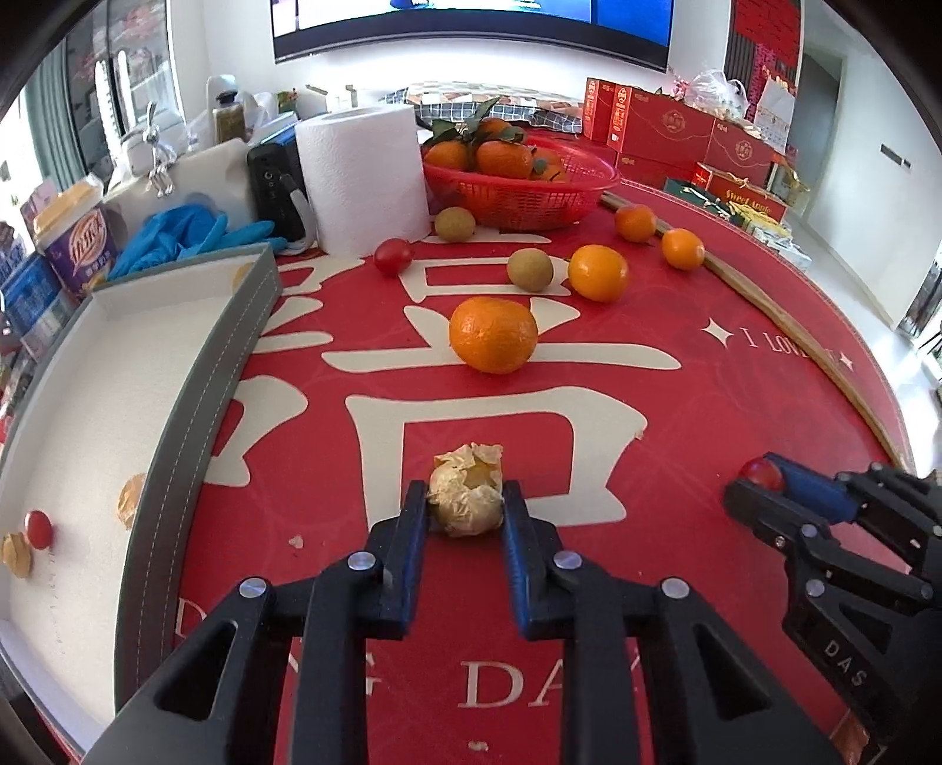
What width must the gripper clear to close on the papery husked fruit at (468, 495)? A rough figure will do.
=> Probably around 2 cm.
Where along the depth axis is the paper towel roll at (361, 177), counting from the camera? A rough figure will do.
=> Estimated at 18 cm.
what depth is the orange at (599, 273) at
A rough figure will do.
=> About 18 cm from the camera.
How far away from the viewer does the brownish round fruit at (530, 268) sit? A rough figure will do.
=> 19 cm from the camera.
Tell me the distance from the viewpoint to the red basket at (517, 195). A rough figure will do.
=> Approximately 21 cm.
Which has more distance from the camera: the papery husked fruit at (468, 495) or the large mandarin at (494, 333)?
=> The large mandarin is the more distant one.
